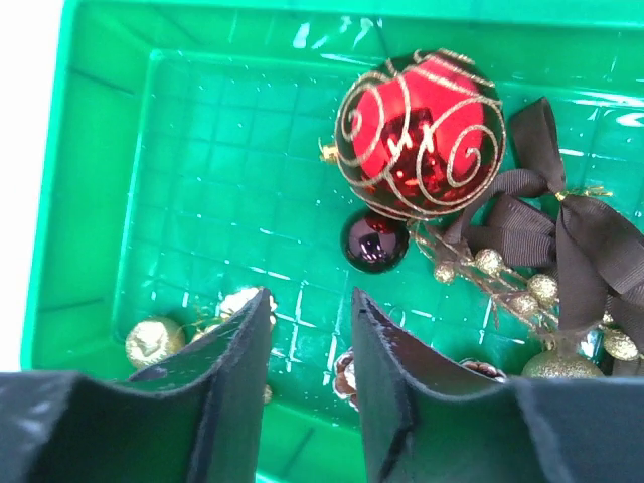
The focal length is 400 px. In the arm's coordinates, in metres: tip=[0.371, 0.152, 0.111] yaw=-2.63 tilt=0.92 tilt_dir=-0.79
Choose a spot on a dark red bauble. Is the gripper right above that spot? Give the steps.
Dark red bauble: at (374, 240)
Going straight down, the gripper lands at: (364, 279)
Gap right in the picture ≈ 0.015 m
Gap up in the picture ≈ 0.023 m
Picture right, in the arm's axes = (cos(yaw), sin(yaw)) = (cos(-2.63), sin(-2.63)) = (-0.872, -0.490)
Picture up, in the arm's axes = (-sin(yaw), cos(yaw)) = (0.490, -0.872)
Move = gap right · picture right + gap up · picture up = 0.015 · (-0.872, -0.490) + 0.023 · (0.490, -0.872) = (-0.002, -0.027) m
Target = tip + move = (0.371, 0.152) + (-0.002, -0.027) = (0.369, 0.125) m
Length of the move = √((-0.002)² + (-0.027)²) = 0.027 m
Lined up (within 0.02 m)? 0.027 ≥ 0.02, so no
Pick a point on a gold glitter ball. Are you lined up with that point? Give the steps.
Gold glitter ball: at (157, 337)
Going straight down, the gripper lands at: (364, 279)
Gap right in the picture ≈ -0.129 m
Gap up in the picture ≈ -0.039 m
Picture right, in the arm's axes = (cos(yaw), sin(yaw)) = (cos(-2.63), sin(-2.63)) = (-0.872, -0.490)
Picture up, in the arm's axes = (-sin(yaw), cos(yaw)) = (0.490, -0.872)
Move = gap right · picture right + gap up · picture up = -0.129 · (-0.872, -0.490) + (-0.039) · (0.490, -0.872) = (0.093, 0.097) m
Target = tip + move = (0.371, 0.152) + (0.093, 0.097) = (0.464, 0.249) m
Length of the move = √(0.093² + 0.097²) = 0.134 m
Lined up (within 0.02 m)? 0.134 ≥ 0.02, so no
